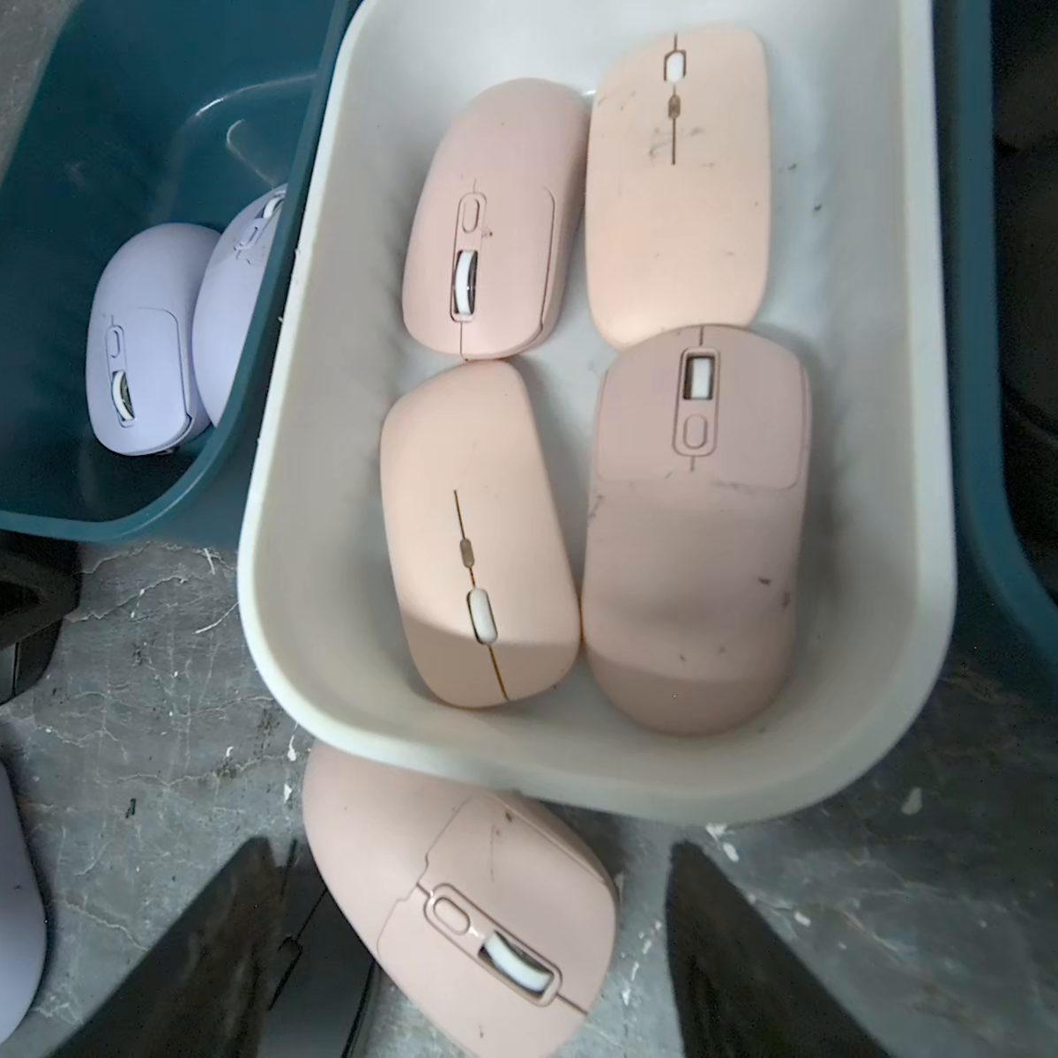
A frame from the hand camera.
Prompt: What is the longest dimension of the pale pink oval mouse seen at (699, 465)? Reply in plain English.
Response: A ruler laid along the pale pink oval mouse seen at (699, 465) would read about 4.1 in.

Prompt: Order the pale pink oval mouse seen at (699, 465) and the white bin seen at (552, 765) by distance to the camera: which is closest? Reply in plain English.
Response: Depth-wise, of the pale pink oval mouse seen at (699, 465) and the white bin seen at (552, 765), the nearer is the white bin.

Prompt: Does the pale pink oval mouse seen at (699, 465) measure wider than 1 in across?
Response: Yes

